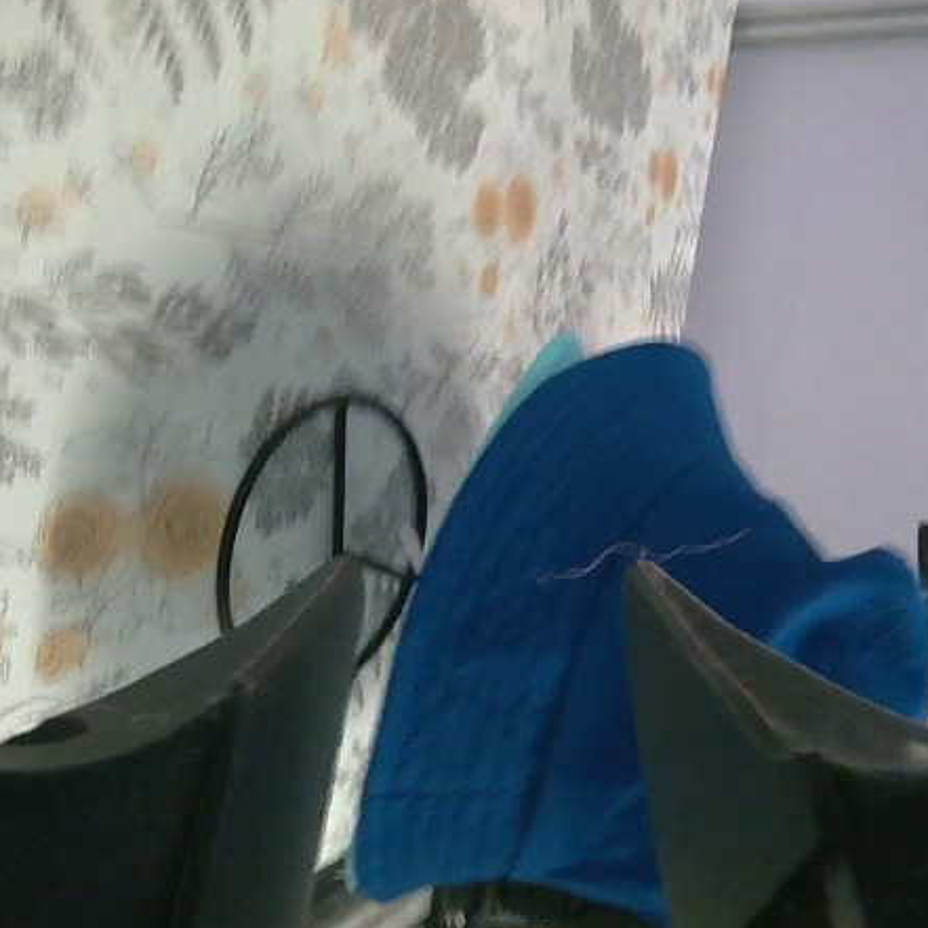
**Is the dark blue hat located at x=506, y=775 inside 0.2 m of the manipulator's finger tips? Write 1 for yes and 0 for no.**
1

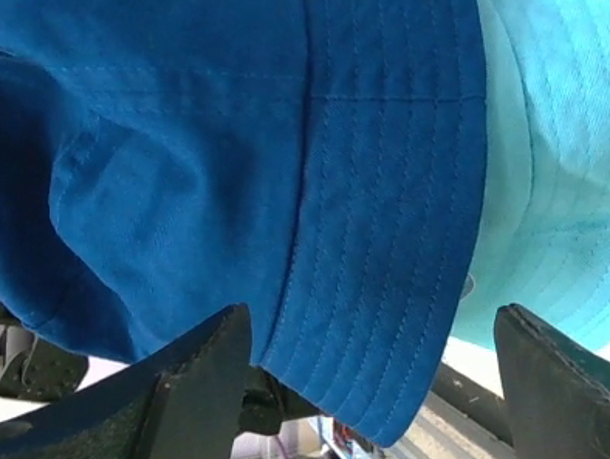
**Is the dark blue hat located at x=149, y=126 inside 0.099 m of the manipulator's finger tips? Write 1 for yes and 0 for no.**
1

